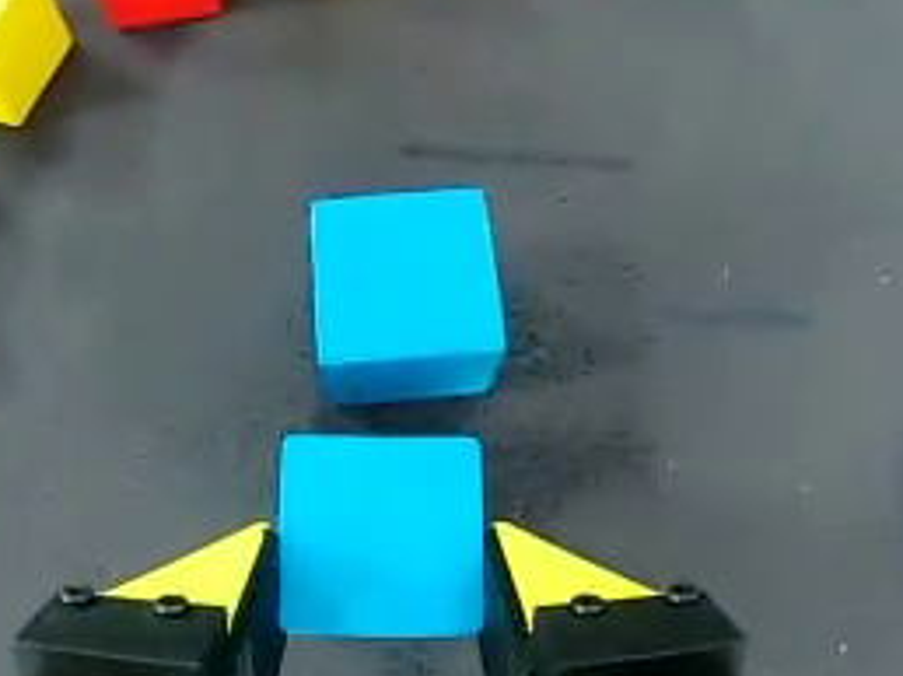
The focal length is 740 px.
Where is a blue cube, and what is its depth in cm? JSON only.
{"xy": [379, 534], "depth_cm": 9.7}
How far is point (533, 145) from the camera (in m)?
0.166
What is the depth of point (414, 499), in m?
0.099
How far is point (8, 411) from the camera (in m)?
0.138
